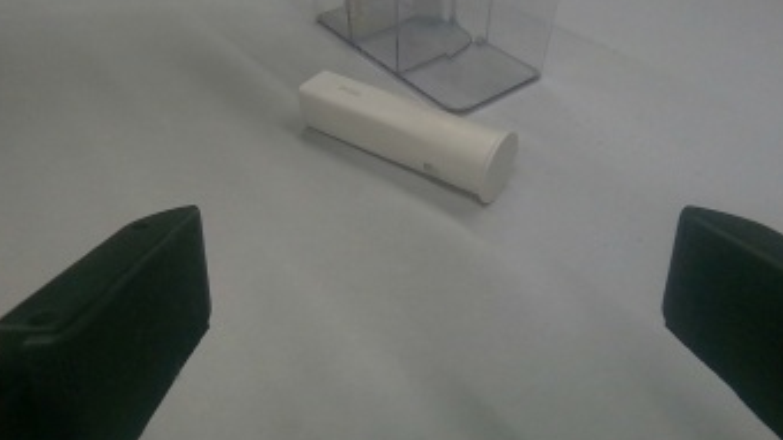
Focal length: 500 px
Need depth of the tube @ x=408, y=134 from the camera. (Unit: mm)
~181 millimeters
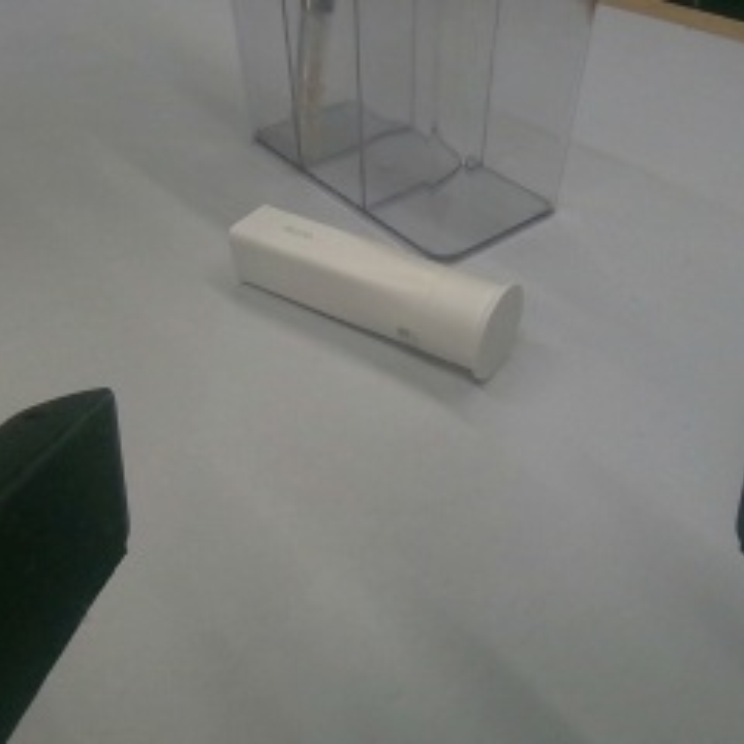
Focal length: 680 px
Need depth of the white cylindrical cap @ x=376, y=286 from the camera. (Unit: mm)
~182 millimeters
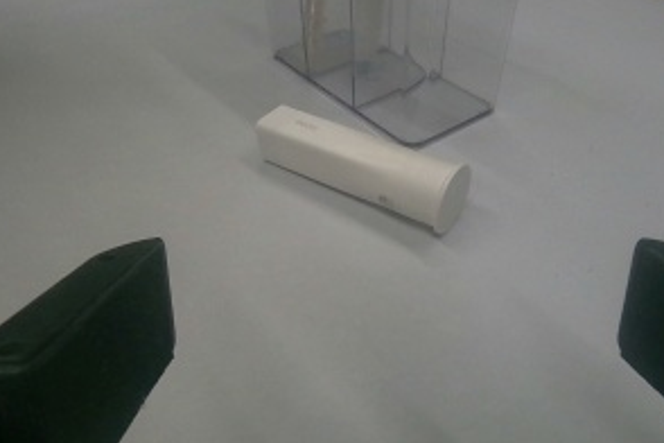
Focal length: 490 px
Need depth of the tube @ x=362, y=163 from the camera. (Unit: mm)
~182 millimeters
